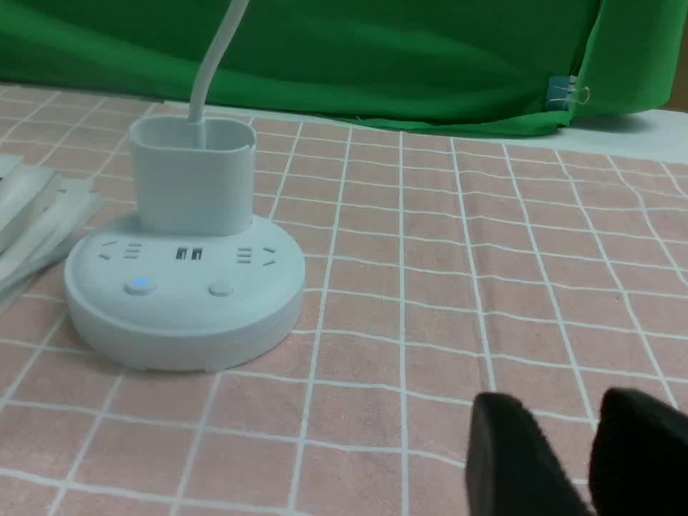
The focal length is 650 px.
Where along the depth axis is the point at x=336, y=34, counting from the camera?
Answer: It's 0.609 metres away.
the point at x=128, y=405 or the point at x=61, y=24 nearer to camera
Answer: The point at x=128, y=405 is closest.
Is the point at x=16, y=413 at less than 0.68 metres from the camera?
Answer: yes
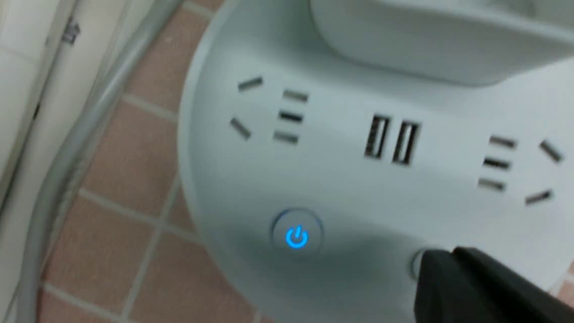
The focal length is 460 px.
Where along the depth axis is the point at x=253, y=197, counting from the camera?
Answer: It's 0.148 metres away.
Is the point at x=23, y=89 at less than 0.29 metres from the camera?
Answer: yes
